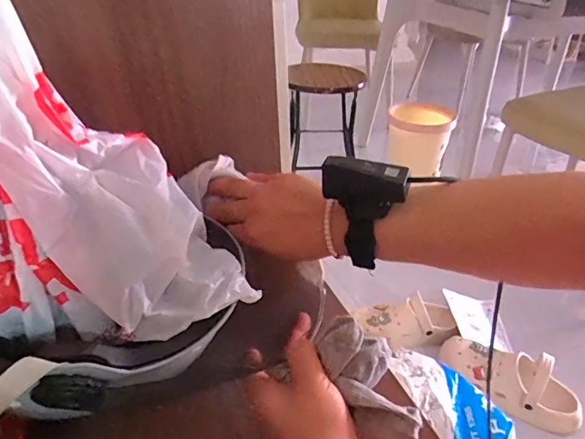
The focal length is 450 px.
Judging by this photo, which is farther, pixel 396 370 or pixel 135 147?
pixel 396 370

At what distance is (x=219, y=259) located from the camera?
404 mm

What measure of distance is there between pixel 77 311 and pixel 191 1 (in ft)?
0.984

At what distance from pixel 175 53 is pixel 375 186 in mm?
257

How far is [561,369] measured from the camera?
1.057m

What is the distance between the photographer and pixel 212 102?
51.1 cm

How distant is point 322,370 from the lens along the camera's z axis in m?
0.348

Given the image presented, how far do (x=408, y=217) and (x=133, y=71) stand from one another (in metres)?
0.306

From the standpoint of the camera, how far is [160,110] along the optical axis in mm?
495

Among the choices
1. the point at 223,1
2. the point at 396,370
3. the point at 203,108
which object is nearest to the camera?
the point at 223,1

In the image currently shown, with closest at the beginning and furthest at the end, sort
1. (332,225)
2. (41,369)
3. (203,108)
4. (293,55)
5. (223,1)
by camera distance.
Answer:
(41,369) → (332,225) → (223,1) → (203,108) → (293,55)

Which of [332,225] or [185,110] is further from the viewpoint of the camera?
[185,110]

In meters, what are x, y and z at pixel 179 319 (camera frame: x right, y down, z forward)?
(-0.085, 0.077, 0.361)

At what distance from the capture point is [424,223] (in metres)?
0.369

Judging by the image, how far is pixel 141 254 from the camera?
0.336 m

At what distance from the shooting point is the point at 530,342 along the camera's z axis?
3.502 feet

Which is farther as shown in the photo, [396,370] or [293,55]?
[293,55]

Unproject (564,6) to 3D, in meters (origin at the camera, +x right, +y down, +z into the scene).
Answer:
(0.966, -0.756, 1.523)

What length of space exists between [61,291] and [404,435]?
0.272m

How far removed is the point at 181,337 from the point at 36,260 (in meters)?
0.115

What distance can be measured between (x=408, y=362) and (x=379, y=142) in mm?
1396

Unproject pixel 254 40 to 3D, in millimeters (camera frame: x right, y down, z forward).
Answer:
(-39, -189, 495)

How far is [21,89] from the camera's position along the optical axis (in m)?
0.325
